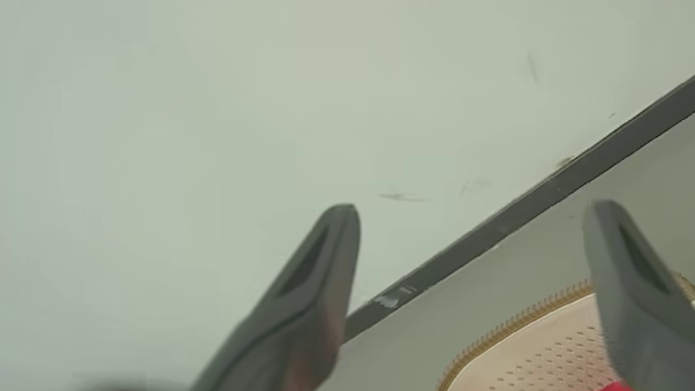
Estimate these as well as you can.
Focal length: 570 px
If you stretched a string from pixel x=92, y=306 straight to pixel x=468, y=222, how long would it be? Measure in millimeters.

642 mm.

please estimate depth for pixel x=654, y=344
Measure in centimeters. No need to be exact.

7 cm.

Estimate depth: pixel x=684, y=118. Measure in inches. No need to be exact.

24 in.

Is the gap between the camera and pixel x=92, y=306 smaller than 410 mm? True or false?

False.

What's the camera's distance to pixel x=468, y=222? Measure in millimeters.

789 mm.

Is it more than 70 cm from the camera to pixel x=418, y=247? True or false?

True.

